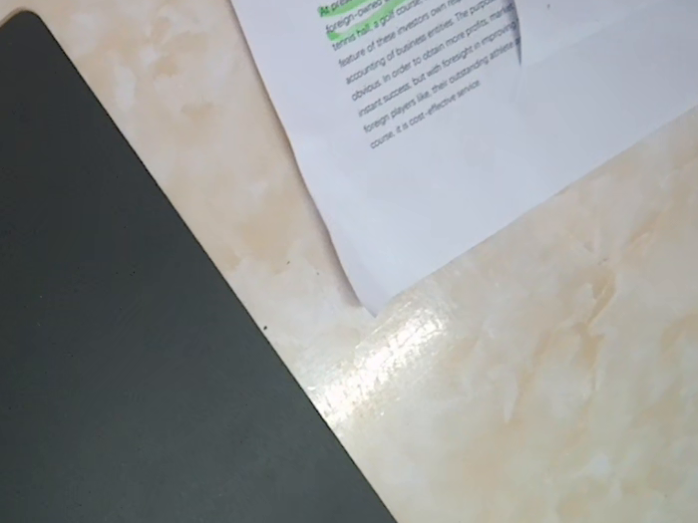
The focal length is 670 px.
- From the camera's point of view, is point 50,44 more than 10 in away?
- no
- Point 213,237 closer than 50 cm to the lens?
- yes
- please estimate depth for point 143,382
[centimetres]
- It's about 24.0 cm away.
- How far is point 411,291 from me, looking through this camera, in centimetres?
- That's 29.6 cm.
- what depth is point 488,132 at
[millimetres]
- Roughly 306 mm from the viewpoint.
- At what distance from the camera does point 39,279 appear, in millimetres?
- I'd estimate 219 mm.
